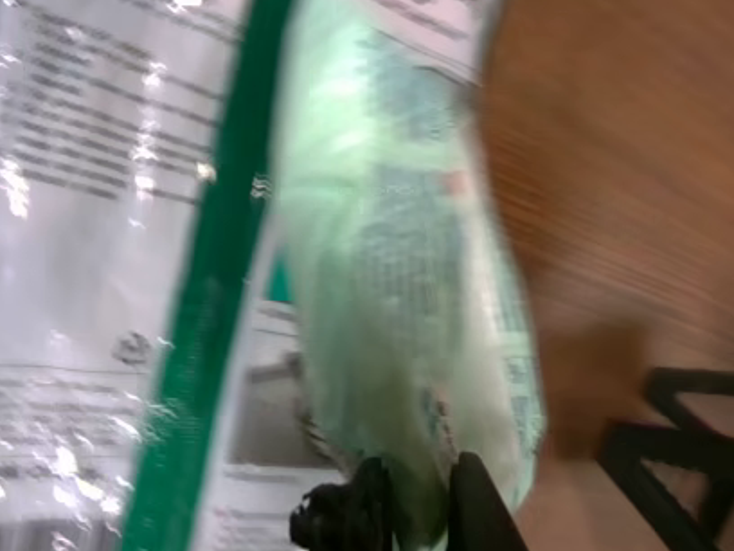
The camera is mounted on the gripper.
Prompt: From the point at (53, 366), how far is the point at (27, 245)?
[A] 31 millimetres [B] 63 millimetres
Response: A

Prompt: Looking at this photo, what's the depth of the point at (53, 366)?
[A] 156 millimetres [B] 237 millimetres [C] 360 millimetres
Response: A

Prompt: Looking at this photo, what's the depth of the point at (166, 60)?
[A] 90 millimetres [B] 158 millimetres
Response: B

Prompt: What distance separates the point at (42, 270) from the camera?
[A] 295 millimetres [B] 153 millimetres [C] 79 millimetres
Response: B

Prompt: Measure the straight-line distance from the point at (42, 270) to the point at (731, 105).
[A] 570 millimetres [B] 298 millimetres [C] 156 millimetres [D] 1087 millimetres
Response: B

